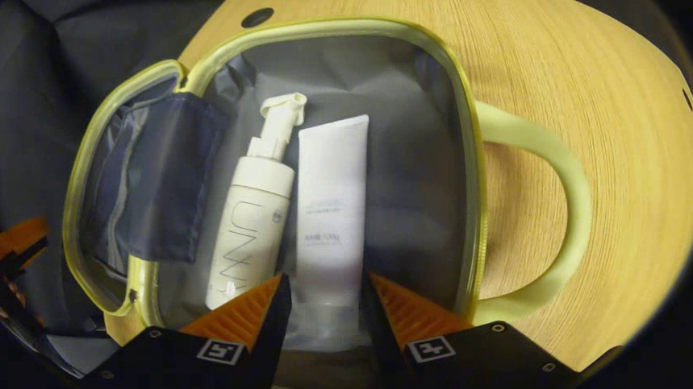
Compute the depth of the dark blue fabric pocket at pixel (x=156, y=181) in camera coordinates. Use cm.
14.7
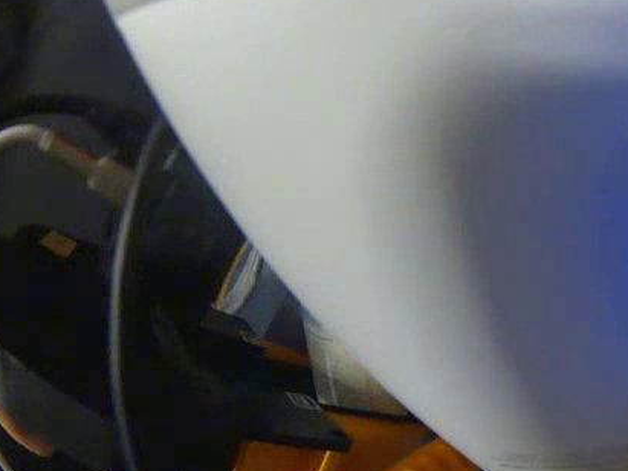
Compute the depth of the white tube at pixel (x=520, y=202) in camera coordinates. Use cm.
4.2
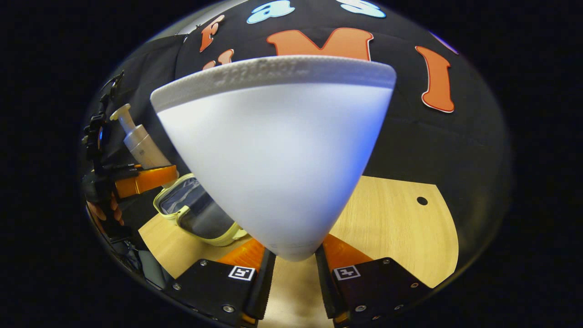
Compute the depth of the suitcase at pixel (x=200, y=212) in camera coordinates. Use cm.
45.8
